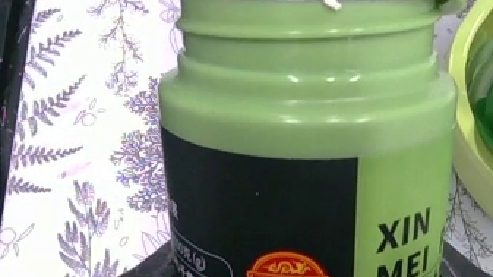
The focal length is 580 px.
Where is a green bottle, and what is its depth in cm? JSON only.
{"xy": [306, 103], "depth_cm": 8.0}
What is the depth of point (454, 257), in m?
0.116
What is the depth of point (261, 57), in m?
0.081
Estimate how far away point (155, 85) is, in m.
0.325
